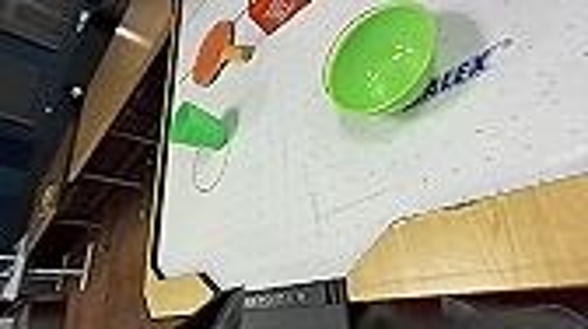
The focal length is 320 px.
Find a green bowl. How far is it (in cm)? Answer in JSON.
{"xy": [383, 57], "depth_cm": 33.6}
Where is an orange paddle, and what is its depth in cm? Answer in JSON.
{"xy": [218, 50], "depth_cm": 66.2}
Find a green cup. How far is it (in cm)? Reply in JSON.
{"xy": [197, 131], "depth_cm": 52.6}
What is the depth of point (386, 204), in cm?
30.7
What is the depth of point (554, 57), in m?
0.235
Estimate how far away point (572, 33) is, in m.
0.231
